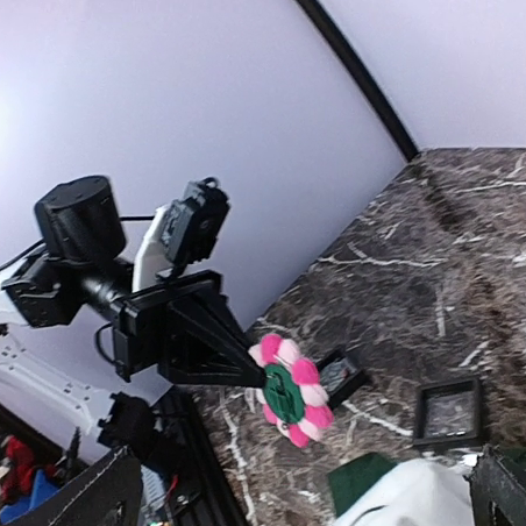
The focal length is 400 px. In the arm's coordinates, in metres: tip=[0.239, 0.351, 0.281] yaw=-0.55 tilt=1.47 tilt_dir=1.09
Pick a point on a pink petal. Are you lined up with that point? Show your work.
Pink petal: at (319, 416)
Where the gripper would land, going straight down: below the picture
Offset right in the picture: about -0.046 m
Offset up in the picture: about 0.091 m
Picture right, in the arm's axes = (cos(yaw), sin(yaw)) = (cos(-0.55), sin(-0.55)) = (0.853, -0.523)
Picture up, in the arm's axes = (-sin(yaw), cos(yaw)) = (0.523, 0.853)
Move = offset right * picture right + offset up * picture up = -0.046 * (0.853, -0.523) + 0.091 * (0.523, 0.853) = (0.008, 0.102) m
Target = tip + move = (0.239, 0.351) + (0.008, 0.102) = (0.247, 0.453) m
Distance to move = sqrt(0.008^2 + 0.102^2) = 0.102 m
Lined up (within 0.02 m)? 0.102 >= 0.02, so no
